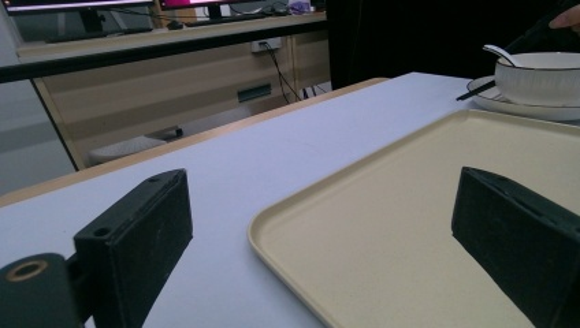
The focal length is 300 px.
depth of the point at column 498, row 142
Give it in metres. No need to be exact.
0.35 metres
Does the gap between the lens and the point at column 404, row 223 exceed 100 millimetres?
yes
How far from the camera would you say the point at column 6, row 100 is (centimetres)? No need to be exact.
100 centimetres
